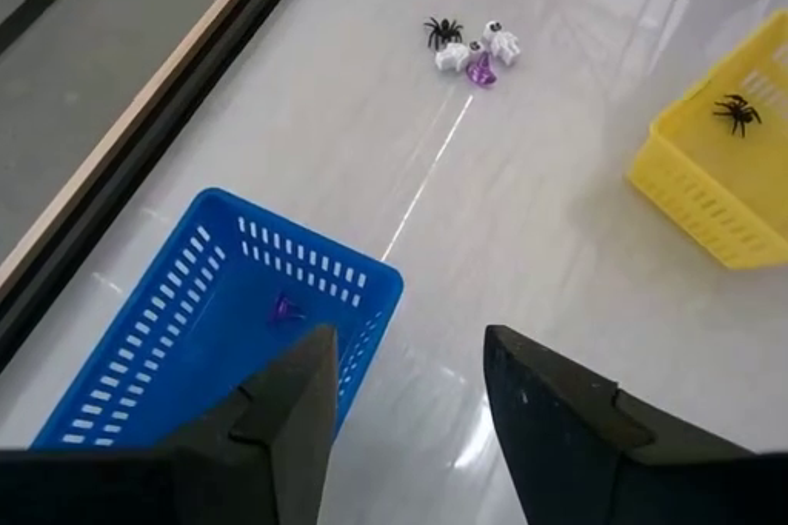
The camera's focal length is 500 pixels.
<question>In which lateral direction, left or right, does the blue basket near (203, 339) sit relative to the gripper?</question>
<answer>left</answer>
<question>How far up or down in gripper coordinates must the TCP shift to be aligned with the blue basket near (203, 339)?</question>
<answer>8.2 cm down</answer>
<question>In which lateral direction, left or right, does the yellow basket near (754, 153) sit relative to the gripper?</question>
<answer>right</answer>
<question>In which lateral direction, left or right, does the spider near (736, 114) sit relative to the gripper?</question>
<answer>right</answer>
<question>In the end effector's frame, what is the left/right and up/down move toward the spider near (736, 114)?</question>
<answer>25.3 cm right, then 3.2 cm up</answer>
